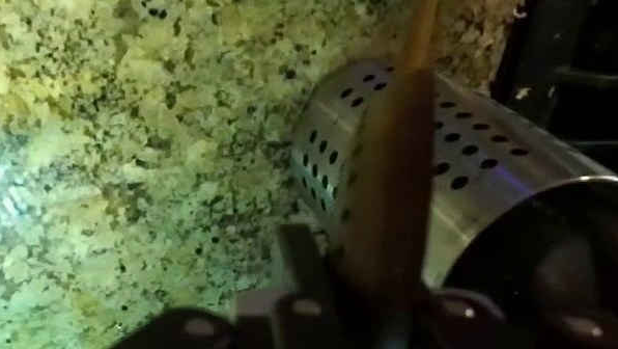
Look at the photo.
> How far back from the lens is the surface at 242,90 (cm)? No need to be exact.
The depth is 46 centimetres.
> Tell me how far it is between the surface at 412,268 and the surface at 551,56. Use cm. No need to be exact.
I'd say 41 centimetres.
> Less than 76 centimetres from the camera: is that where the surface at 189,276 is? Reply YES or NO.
YES
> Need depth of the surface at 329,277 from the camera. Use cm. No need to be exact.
15 centimetres.
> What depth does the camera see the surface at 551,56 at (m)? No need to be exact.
Its depth is about 0.51 metres.
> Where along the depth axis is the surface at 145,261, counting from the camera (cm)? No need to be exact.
48 centimetres or so.
